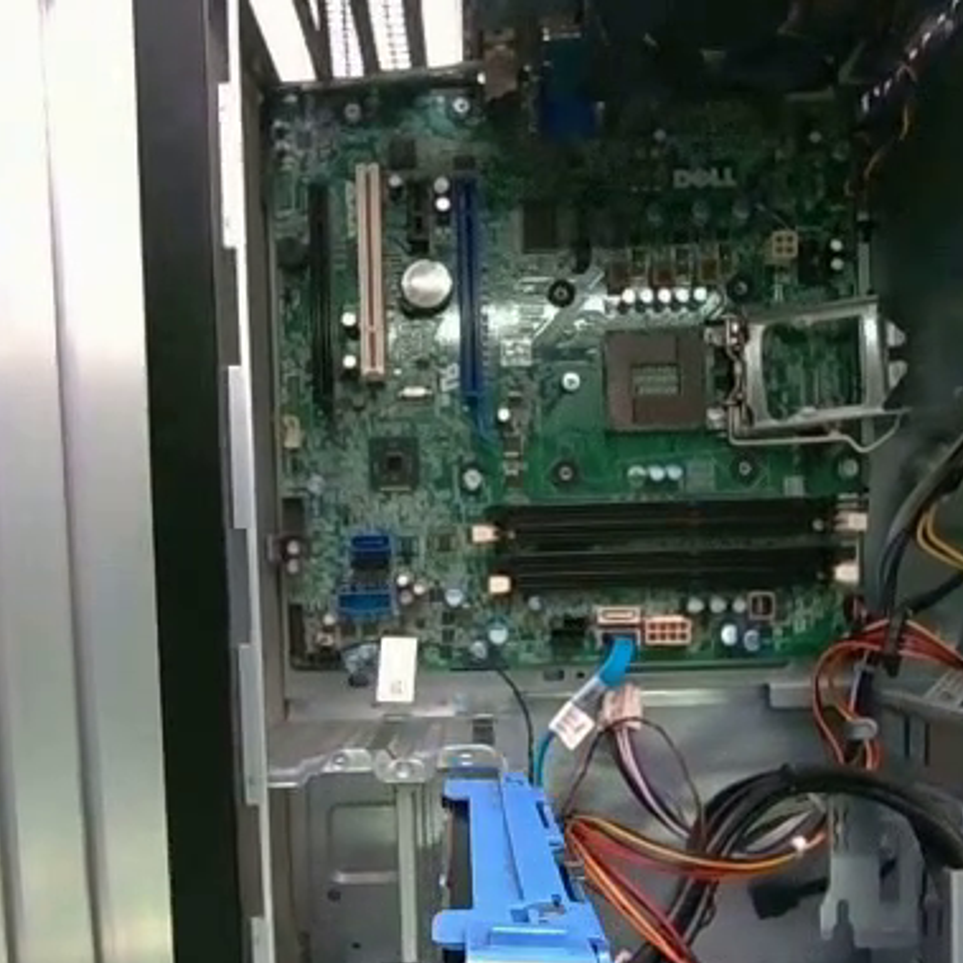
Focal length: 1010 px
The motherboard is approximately 24.5 centimeters in width.
